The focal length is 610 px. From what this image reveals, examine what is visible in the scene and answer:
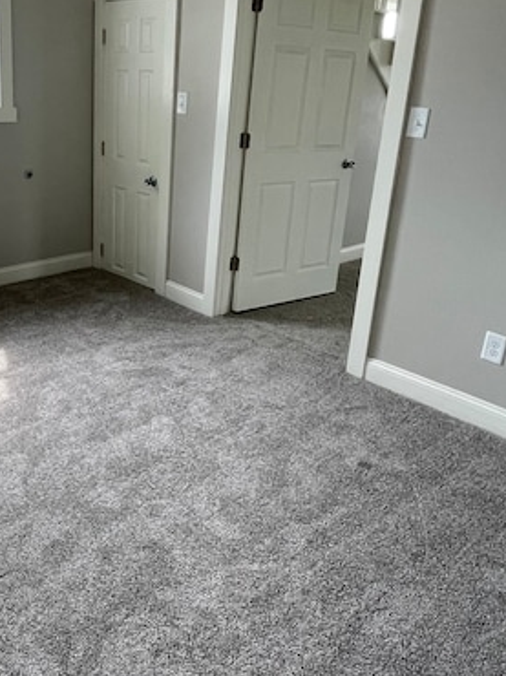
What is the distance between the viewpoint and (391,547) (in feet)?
7.33

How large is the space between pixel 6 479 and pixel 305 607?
3.67ft

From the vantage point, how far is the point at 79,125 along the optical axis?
409cm

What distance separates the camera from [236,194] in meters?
3.68

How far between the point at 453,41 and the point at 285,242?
169 centimetres

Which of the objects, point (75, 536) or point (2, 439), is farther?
point (2, 439)

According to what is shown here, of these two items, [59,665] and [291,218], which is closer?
[59,665]

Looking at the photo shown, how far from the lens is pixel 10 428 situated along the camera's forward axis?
2.51 metres

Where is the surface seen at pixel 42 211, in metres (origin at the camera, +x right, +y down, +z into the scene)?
(-1.51, -0.92, 4.09)

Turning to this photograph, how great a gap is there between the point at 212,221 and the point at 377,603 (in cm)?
234

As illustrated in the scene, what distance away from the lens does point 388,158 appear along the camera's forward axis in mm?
2892

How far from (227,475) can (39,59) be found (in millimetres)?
2958

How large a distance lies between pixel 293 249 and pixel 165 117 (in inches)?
47.5

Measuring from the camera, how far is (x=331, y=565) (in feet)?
6.97

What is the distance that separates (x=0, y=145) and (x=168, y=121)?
1115 mm

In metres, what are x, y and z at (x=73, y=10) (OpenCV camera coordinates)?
(-1.22, -2.24, 3.77)

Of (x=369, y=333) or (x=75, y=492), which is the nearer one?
(x=75, y=492)

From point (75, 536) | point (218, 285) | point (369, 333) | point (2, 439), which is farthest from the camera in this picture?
point (218, 285)

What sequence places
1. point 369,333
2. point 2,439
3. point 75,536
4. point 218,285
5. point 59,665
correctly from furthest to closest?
point 218,285
point 369,333
point 2,439
point 75,536
point 59,665

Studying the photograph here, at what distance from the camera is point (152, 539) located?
2085 millimetres

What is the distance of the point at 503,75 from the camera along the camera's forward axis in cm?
256

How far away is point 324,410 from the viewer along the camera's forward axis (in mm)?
2987

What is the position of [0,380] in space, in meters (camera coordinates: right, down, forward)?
(-1.23, 0.19, 2.84)
